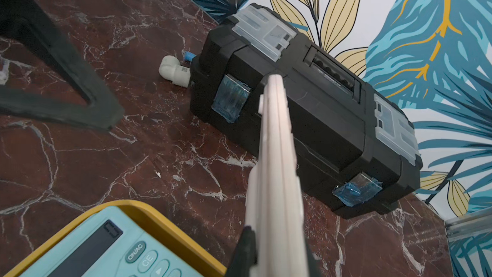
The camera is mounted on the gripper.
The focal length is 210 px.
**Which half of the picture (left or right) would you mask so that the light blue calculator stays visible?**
right

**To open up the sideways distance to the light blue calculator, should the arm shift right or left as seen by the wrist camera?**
right

